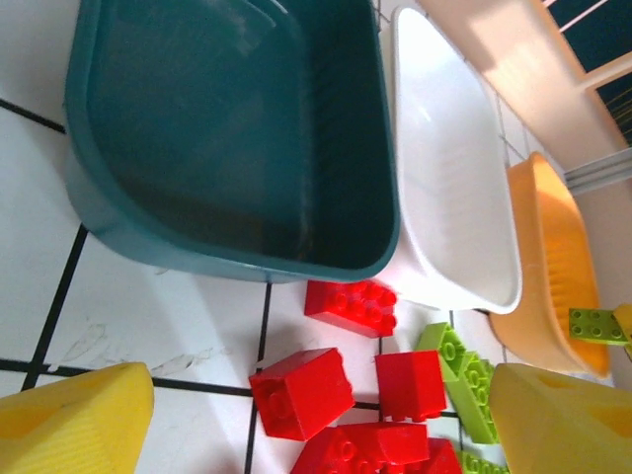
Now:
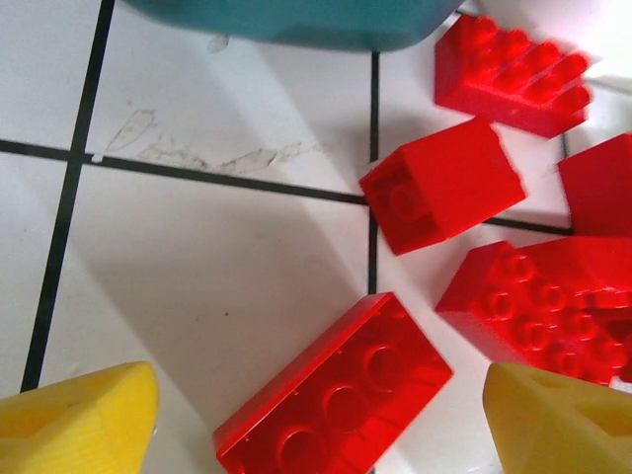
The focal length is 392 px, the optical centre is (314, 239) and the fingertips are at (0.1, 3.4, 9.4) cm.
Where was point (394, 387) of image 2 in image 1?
out of view
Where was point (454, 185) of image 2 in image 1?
[313, 399]
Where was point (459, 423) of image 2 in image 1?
out of view
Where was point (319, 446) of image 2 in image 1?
out of view
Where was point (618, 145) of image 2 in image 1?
[408, 357]
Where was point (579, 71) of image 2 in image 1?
[391, 305]
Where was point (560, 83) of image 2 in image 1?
[380, 312]
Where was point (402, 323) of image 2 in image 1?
out of view
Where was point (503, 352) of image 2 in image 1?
out of view
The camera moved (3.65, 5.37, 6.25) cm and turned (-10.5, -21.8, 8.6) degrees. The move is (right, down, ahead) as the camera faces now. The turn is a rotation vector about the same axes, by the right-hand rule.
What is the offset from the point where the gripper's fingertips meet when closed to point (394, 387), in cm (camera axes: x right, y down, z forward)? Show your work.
Same point in image 1: out of view, so can't triangulate
Estimated depth ≈ 11.5 cm
Right of the camera = (x - centre x) × depth / focal length = (394 - 314) × 11.5 / 392 = 2.3 cm
Down from the camera = (y - centre y) × depth / focal length = (387 - 239) × 11.5 / 392 = 4.3 cm
From the fingertips = (right, down, depth) - fingertips = (2.3, 4.3, 11.5) - (0.1, 3.4, 9.4) = (2.2, 0.9, 2.1) cm
Between the fingers? no
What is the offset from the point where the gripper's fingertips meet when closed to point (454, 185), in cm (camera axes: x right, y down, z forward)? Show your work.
Same point in image 1: (313, 399)
Lens distortion: small
Without the rotation = (313, 399) rotated by (10.5, 21.8, -8.6) degrees = (485, 316)
Disparity in y = 316 - 185 = 131 px
Pixels from centre = 316 - 239 = 77 px
Depth = (focal length × move down - pixels from centre × move ahead) / disparity = (392 × 5.37 - 77 × 6.25) / 131 = (2105.04 - 481.25) / 131 = 1623.79 / 131 = 12.4 cm
Right of the camera = (x - centre x) × depth / focal length = (454 - 314) × 12.4 / 392 = 4.4 cm
Down from the camera = (y - centre y) × depth / focal length = (185 - 239) × 12.4 / 392 = -1.7 cm
From the fingertips = (right, down, depth) - fingertips = (4.4, -1.7, 12.4) - (0.1, 3.4, 9.4) = (4.3, -5.1, 3.0) cm
Between the fingers? no
